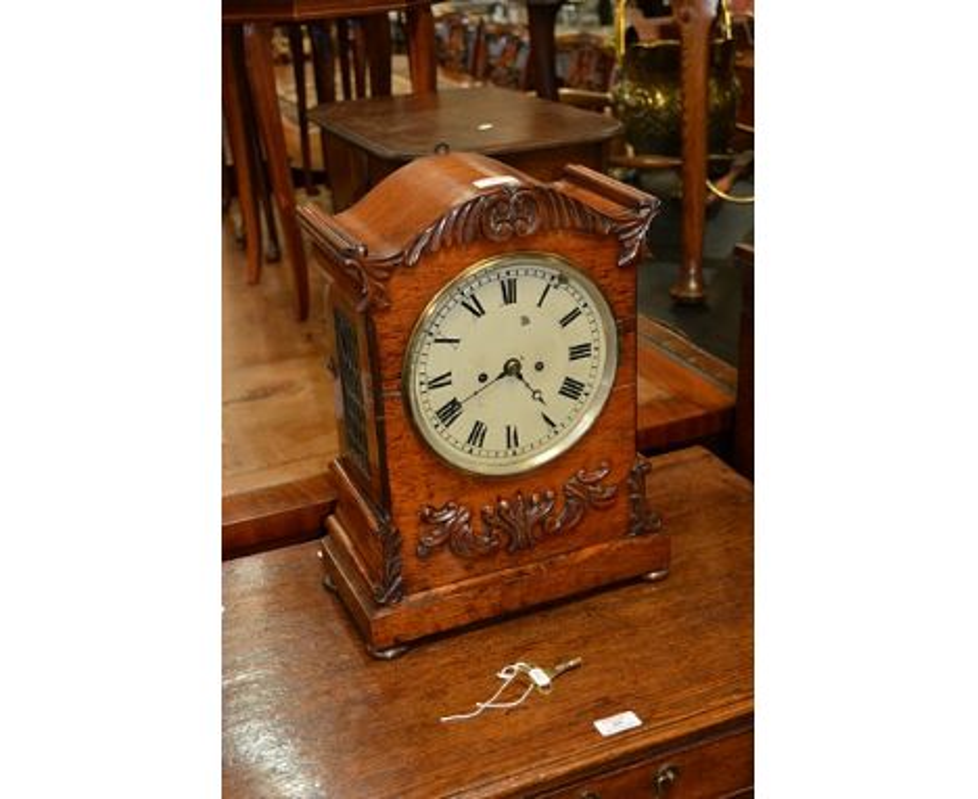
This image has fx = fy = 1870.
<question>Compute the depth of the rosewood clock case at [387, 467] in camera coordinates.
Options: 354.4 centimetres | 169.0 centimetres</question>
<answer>169.0 centimetres</answer>
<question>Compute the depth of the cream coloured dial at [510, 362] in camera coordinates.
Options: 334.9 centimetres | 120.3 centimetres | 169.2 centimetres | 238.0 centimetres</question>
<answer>169.2 centimetres</answer>
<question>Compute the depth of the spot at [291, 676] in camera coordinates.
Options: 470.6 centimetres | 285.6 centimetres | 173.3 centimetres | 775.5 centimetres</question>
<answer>173.3 centimetres</answer>
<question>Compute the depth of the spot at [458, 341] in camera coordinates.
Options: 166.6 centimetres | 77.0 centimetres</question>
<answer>166.6 centimetres</answer>
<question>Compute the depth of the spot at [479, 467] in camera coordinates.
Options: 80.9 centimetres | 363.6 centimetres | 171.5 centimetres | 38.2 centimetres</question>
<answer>171.5 centimetres</answer>
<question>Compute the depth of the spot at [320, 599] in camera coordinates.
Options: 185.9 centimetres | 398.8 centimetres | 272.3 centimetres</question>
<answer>185.9 centimetres</answer>
